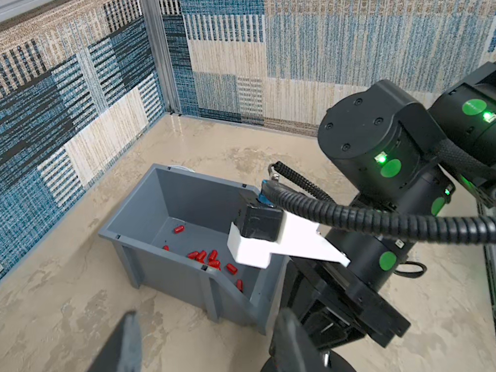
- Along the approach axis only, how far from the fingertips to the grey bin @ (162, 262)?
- Roughly 27cm ahead of the tips.
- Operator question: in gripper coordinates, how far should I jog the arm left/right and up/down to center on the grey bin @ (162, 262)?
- It's 6cm to the left and 25cm down.
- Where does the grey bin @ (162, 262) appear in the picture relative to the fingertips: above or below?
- In the picture, the grey bin @ (162, 262) is above the fingertips.
